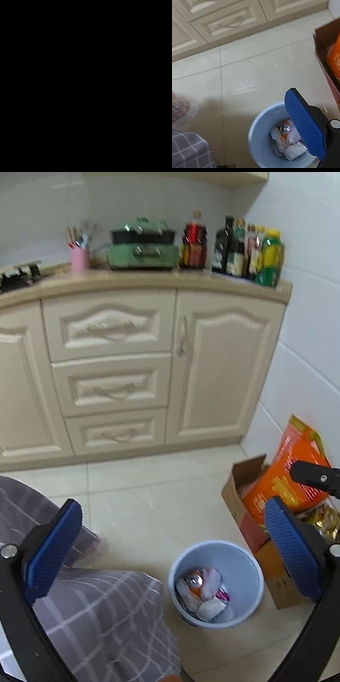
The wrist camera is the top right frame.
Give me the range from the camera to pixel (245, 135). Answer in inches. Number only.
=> 32.5
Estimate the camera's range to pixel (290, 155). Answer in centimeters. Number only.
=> 67.4
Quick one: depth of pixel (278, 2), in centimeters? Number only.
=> 81.2
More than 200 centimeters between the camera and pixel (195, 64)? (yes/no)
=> No
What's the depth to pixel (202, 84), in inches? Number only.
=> 39.9
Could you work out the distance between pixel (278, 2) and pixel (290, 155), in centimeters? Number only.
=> 76.1
